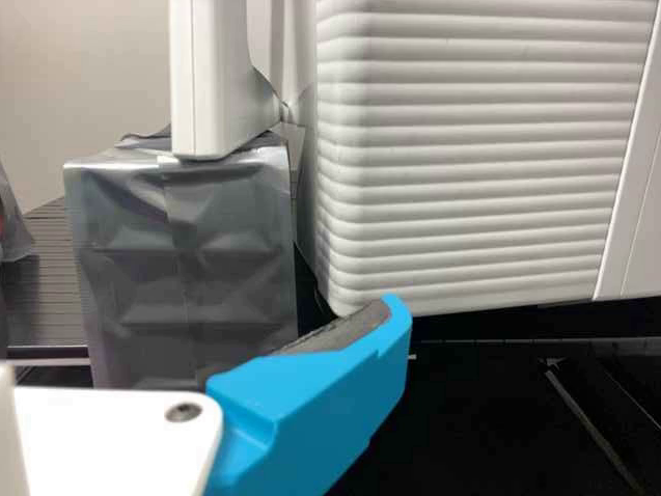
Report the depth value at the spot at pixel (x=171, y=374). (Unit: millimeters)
210 millimeters
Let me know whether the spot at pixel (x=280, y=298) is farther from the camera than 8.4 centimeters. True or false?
True
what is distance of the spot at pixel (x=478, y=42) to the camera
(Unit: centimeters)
16.2 centimeters
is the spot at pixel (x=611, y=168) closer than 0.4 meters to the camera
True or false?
True
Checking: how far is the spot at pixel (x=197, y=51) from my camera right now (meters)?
0.160 meters
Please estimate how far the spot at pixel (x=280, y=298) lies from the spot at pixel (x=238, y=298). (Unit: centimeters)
1.8 centimeters
